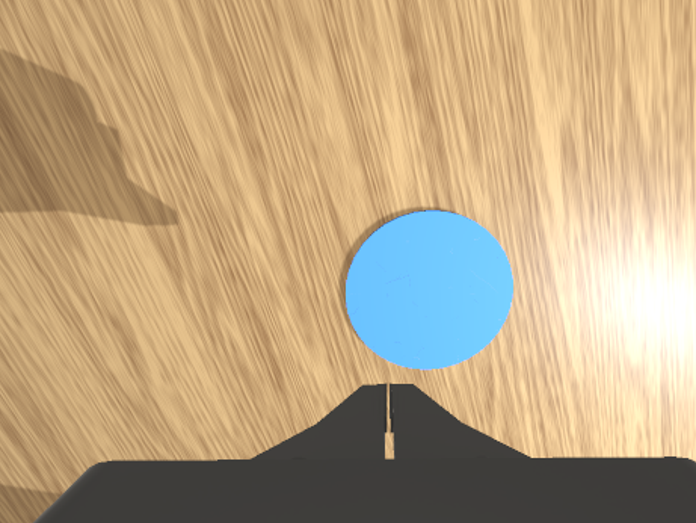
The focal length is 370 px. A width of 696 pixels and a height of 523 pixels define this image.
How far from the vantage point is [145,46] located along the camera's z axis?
7.88 inches

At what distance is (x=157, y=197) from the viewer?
21.8cm

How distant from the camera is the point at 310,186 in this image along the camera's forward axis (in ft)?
0.687

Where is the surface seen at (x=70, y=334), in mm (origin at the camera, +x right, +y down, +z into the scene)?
(-173, 48, 245)

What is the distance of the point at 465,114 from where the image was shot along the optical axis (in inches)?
7.60

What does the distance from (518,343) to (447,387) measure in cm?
5.4

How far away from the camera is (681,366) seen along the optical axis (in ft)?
0.707

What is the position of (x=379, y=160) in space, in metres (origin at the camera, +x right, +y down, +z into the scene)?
(0.018, -0.054, 0.203)

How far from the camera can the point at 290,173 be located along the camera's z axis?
208mm

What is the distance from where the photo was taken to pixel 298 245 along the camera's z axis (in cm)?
21.8

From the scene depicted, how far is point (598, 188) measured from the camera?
19.5cm

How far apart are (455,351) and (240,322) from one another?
0.136m

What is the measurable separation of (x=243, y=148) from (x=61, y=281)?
0.460ft

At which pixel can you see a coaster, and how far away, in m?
[429,289], 0.213 m
